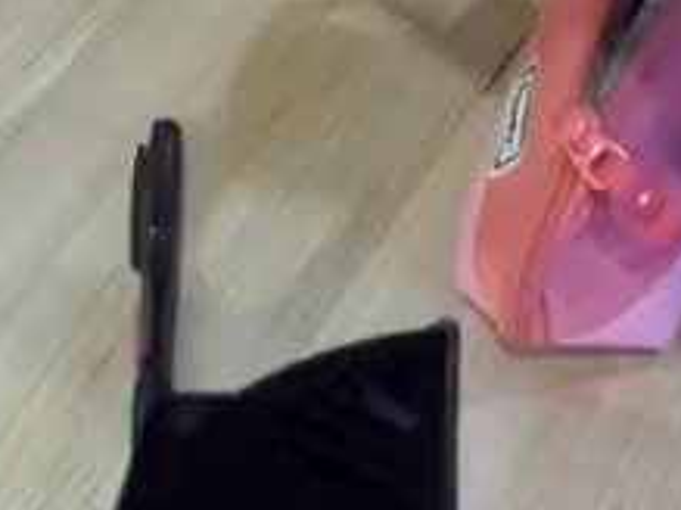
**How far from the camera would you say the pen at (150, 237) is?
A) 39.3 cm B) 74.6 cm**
A

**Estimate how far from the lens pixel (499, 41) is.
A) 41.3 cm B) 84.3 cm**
A

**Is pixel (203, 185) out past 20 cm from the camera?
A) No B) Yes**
B

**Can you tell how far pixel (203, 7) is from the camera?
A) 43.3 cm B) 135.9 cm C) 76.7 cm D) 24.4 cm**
A

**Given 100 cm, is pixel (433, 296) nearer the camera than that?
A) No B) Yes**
B

